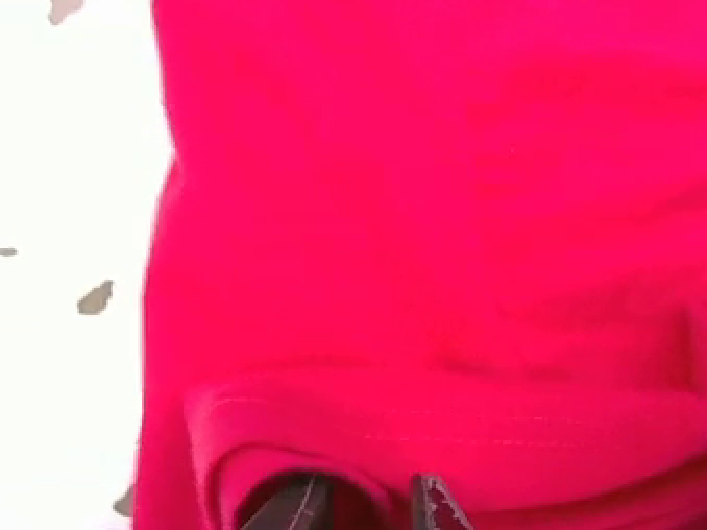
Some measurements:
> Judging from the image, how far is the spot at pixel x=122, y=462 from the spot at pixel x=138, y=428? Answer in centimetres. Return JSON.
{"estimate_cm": 0.8}
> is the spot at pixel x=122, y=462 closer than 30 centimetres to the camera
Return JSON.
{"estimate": true}
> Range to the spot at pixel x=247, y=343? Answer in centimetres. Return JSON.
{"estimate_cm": 18.0}
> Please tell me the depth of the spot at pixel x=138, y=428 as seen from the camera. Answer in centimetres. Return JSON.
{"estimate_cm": 18.7}
